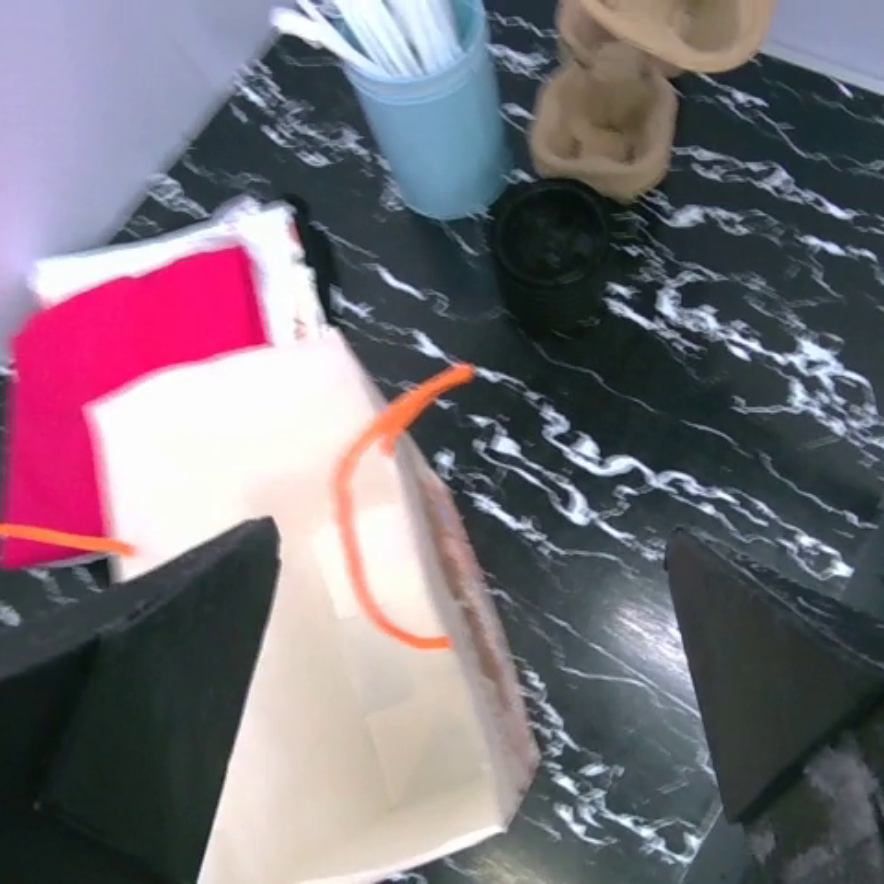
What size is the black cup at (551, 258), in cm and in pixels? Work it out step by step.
Real size ≈ 11.1 cm
Edges: (551, 179), (551, 330)
Apparent size = 330 − 179 = 151 px
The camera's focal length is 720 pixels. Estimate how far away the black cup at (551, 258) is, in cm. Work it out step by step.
Distance from the camera = focal length × real size / apparent size = 720 × 11.1 / 151 = 52.9 cm
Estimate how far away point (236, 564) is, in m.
0.126
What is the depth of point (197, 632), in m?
0.108
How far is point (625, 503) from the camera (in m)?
0.531
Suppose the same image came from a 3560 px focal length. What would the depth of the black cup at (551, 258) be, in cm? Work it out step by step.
Distance from the camera = focal length × real size / apparent size = 3560 × 11.1 / 151 = 261.7 cm
